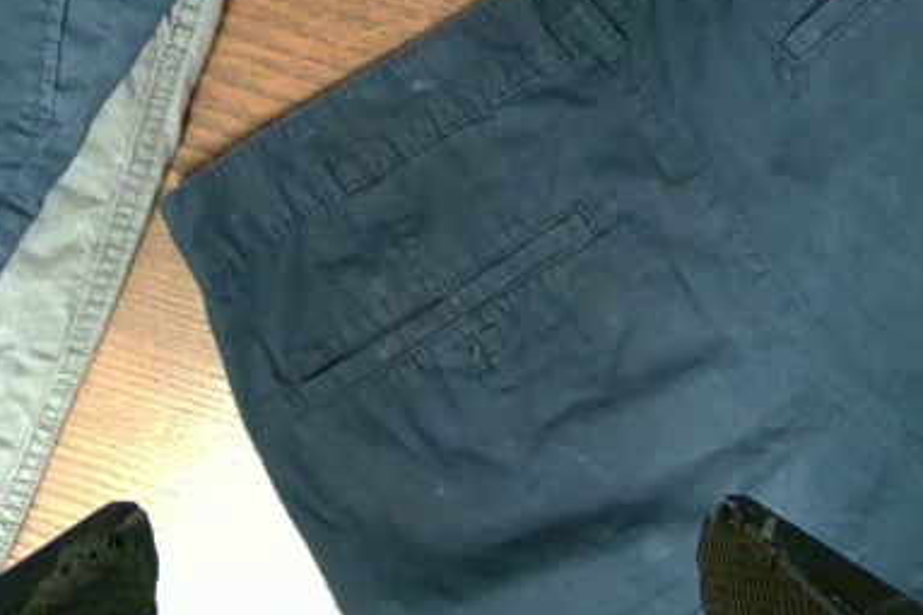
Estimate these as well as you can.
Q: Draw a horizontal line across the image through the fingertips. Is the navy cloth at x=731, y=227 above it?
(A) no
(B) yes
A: (B)
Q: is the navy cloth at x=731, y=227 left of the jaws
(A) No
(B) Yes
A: (A)
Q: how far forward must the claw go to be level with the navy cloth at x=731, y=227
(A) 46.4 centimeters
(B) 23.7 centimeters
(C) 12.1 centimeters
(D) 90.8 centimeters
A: (B)
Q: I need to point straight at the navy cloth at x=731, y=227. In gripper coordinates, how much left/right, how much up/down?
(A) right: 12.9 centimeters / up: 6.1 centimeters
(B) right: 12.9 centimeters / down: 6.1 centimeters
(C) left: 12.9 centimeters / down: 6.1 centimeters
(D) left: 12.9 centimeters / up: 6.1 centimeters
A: (B)
